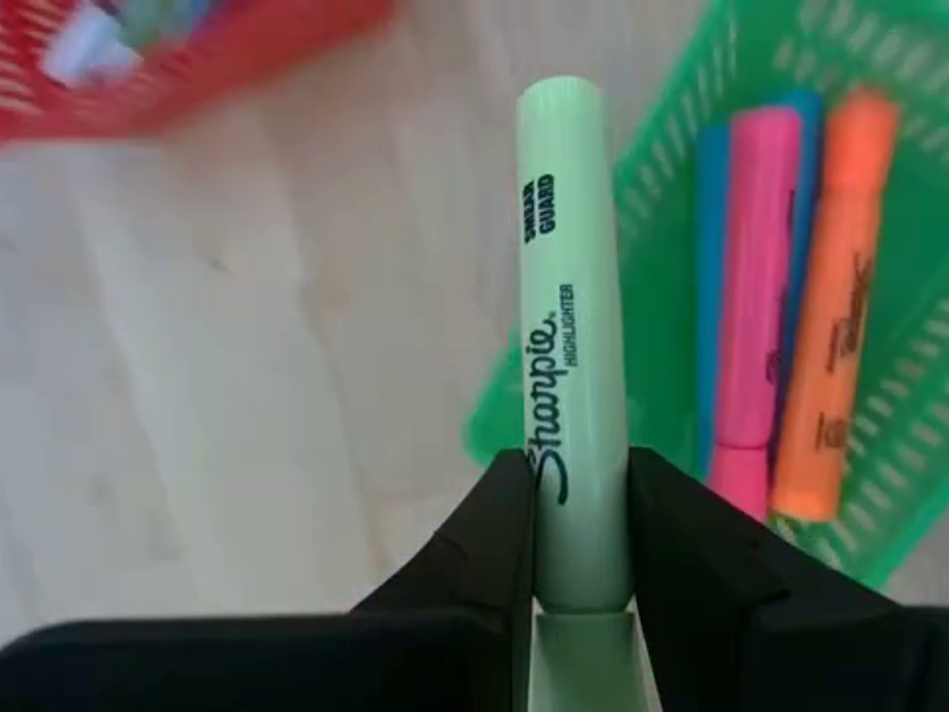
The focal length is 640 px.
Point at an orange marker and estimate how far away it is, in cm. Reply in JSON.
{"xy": [861, 127], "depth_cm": 17.6}
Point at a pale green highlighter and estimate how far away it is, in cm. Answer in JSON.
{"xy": [584, 671], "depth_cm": 8.7}
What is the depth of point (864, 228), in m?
0.17
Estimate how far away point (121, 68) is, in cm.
22.1
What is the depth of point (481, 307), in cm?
22.8
